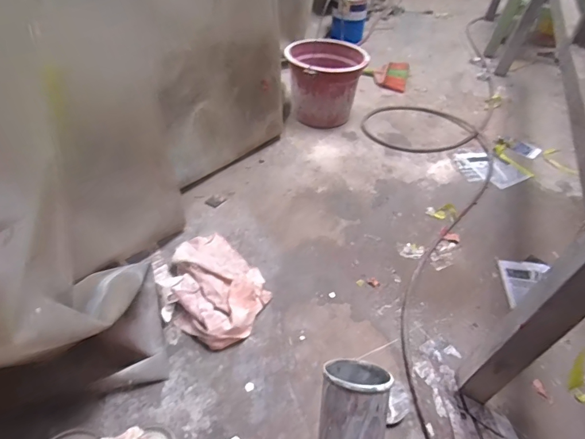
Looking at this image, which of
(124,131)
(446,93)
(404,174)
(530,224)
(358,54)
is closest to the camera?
(124,131)

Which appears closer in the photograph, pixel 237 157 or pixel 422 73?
pixel 237 157

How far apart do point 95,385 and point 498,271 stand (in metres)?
0.905

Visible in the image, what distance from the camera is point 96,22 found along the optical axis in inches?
29.41

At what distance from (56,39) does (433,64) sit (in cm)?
178.4

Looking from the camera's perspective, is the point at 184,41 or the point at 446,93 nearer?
the point at 184,41

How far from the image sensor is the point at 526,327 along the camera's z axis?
579 mm

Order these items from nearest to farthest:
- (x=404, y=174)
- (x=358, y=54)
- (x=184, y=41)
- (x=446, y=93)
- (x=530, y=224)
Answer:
(x=184, y=41) < (x=530, y=224) < (x=404, y=174) < (x=358, y=54) < (x=446, y=93)

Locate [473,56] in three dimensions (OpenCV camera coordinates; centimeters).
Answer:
(93.3, -84.0, 214.0)

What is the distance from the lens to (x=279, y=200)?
1163mm

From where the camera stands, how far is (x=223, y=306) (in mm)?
861

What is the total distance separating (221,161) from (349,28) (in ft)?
4.731

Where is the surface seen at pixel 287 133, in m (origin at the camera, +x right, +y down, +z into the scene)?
(-0.016, -0.306, 1.478)

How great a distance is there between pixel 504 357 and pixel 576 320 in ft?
0.407

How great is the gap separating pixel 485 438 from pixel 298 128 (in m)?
1.118

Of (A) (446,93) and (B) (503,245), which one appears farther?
(A) (446,93)

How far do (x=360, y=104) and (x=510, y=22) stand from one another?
1159mm

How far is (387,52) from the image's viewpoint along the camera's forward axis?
88.51 inches

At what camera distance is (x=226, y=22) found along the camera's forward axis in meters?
1.030

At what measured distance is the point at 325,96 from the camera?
1.415 m

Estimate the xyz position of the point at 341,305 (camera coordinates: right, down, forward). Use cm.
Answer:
(10.6, 18.7, 90.5)

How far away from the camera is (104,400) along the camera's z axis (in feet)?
2.371

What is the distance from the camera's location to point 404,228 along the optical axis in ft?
3.642
